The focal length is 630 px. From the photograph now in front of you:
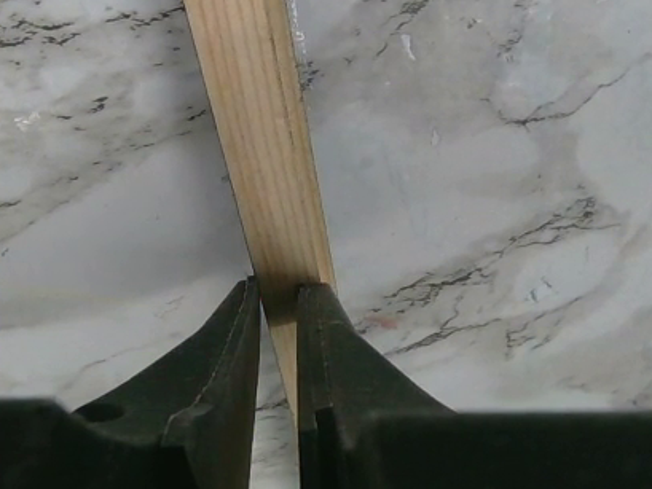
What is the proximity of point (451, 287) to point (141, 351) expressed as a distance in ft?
0.302

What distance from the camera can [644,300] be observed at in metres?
0.210

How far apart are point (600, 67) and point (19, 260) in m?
0.153

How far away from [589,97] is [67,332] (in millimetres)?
151

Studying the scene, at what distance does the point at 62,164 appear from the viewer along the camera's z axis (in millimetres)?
141

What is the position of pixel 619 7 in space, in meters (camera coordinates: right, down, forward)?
(0.071, -0.058, 0.150)

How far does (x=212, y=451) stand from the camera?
0.063 m

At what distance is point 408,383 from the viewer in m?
0.088

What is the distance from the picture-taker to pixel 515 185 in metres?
0.172

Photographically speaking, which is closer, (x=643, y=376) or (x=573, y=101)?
(x=573, y=101)

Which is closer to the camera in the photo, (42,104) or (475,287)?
(42,104)

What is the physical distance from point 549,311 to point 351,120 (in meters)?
0.098

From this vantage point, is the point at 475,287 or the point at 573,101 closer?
the point at 573,101

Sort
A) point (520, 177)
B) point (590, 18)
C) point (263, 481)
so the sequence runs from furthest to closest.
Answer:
1. point (263, 481)
2. point (520, 177)
3. point (590, 18)

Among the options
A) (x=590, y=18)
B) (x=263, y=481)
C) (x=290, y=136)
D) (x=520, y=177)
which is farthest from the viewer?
(x=263, y=481)

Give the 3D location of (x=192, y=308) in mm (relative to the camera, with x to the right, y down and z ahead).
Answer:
(-37, 17, 171)

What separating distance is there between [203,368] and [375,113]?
83 mm

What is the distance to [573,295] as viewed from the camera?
202 millimetres

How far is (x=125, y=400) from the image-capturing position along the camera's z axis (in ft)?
0.262

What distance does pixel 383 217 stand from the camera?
6.63 inches

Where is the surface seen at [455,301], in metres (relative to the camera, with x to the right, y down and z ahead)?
(0.039, 0.017, 0.192)

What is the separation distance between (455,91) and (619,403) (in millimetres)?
153

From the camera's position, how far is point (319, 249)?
143 millimetres
